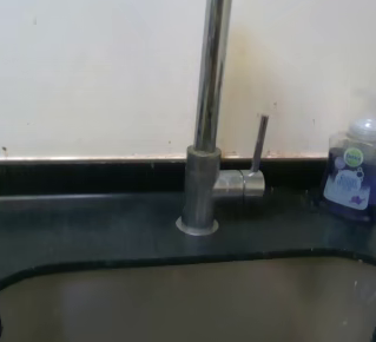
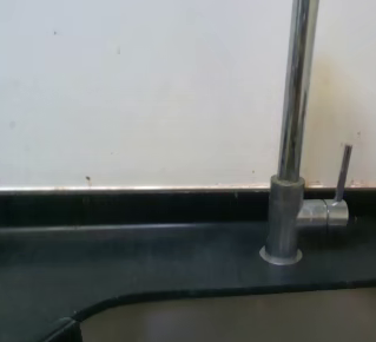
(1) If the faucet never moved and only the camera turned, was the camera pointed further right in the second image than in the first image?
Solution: no
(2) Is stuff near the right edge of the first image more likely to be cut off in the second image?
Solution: yes
